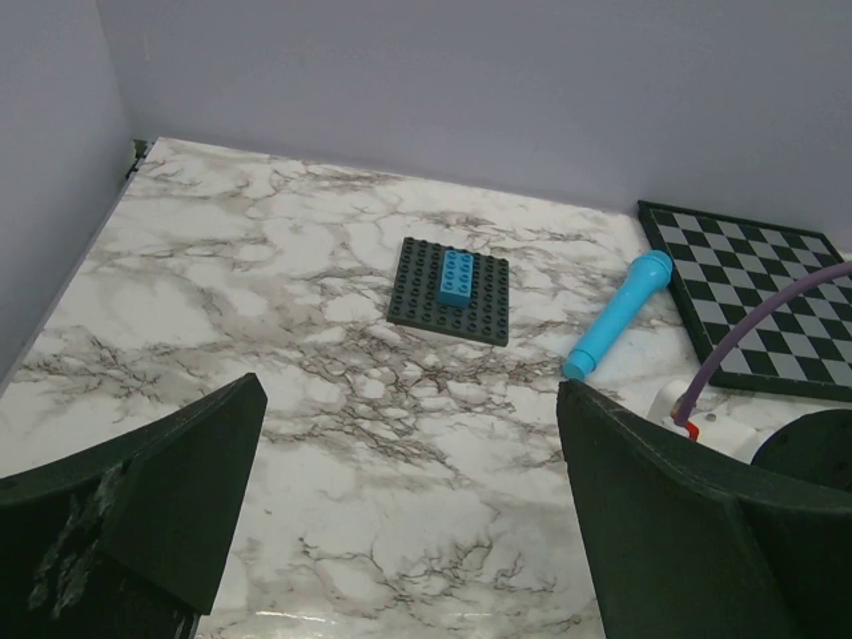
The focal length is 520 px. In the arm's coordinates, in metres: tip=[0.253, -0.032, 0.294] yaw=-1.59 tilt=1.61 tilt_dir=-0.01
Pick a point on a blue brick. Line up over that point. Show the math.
Blue brick: at (457, 276)
Going straight down, the gripper lands at: (335, 624)
Offset right in the image ≈ 0.087 m
Offset up in the image ≈ 0.326 m
Image right, in the arm's axes = (cos(yaw), sin(yaw)) = (cos(-1.59), sin(-1.59)) = (-0.019, -1.000)
Image up, in the arm's axes = (-sin(yaw), cos(yaw)) = (1.000, -0.019)
Move = offset right * image right + offset up * image up = 0.087 * (-0.019, -1.000) + 0.326 * (1.000, -0.019) = (0.324, -0.093) m
Target = tip + move = (0.253, -0.032) + (0.324, -0.093) = (0.577, -0.125) m
Length of the move = sqrt(0.324^2 + (-0.093)^2) = 0.337 m
Lined up to begin with (within 0.02 m)? 0.337 >= 0.02, so no
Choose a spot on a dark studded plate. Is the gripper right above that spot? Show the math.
Dark studded plate: at (481, 322)
Going straight down, the gripper lands at: (335, 624)
Offset right in the image ≈ 0.117 m
Offset up in the image ≈ 0.284 m
Image right, in the arm's axes = (cos(yaw), sin(yaw)) = (cos(-1.59), sin(-1.59)) = (-0.019, -1.000)
Image up, in the arm's axes = (-sin(yaw), cos(yaw)) = (1.000, -0.019)
Move = offset right * image right + offset up * image up = 0.117 * (-0.019, -1.000) + 0.284 * (1.000, -0.019) = (0.282, -0.122) m
Target = tip + move = (0.253, -0.032) + (0.282, -0.122) = (0.535, -0.154) m
Length of the move = sqrt(0.282^2 + (-0.122)^2) = 0.307 m
Lined up (within 0.02 m)? 0.307 >= 0.02, so no
